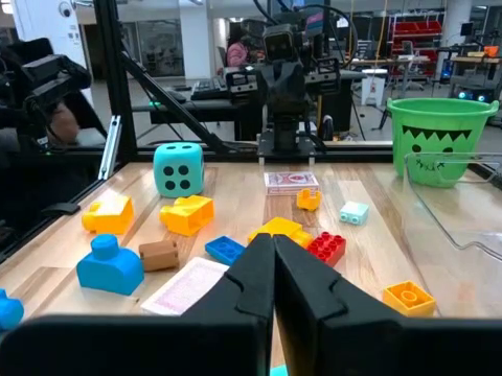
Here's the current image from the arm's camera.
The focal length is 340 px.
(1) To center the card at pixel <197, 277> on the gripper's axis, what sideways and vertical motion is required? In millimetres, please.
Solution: left: 57, down: 155
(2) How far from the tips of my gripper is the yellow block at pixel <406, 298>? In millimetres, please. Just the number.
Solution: 265
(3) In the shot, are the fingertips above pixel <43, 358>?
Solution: yes
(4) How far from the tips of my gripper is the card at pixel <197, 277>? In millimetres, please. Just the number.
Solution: 262
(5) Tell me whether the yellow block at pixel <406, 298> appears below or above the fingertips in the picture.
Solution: below
